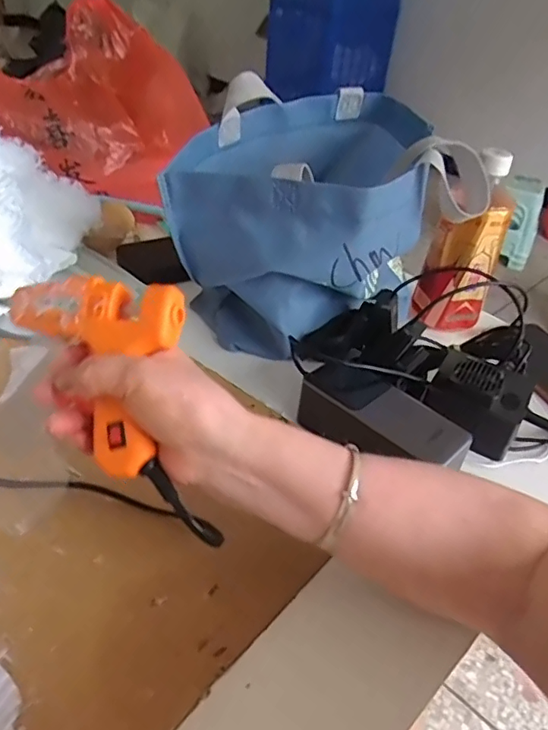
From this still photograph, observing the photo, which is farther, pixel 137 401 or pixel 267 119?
pixel 267 119

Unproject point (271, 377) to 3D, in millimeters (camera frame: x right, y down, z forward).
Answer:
(-3, 13, 575)

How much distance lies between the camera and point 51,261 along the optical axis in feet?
1.907

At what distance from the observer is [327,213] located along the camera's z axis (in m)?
0.421

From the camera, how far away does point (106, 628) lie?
1.042ft

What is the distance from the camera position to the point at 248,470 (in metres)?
0.310

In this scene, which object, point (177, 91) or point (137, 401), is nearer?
point (137, 401)

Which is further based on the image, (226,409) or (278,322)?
(278,322)

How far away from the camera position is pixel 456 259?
1.860ft

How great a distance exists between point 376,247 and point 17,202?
362 mm

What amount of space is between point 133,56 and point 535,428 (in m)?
0.819

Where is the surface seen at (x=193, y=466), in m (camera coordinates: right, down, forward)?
(-0.045, 0.057, 0.311)

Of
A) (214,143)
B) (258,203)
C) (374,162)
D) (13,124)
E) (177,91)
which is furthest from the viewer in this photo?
(177,91)

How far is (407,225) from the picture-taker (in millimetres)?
455

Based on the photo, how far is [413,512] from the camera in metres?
0.308

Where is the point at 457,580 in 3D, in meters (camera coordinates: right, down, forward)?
(0.100, 0.117, 0.302)

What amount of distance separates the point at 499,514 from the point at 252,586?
152 millimetres

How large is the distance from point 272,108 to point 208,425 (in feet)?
1.093

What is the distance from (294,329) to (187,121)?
0.581m

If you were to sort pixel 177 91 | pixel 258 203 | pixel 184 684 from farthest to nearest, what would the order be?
pixel 177 91 > pixel 258 203 > pixel 184 684

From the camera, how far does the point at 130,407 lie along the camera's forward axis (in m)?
0.307

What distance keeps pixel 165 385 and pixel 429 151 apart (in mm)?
296

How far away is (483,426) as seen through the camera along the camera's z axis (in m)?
0.453
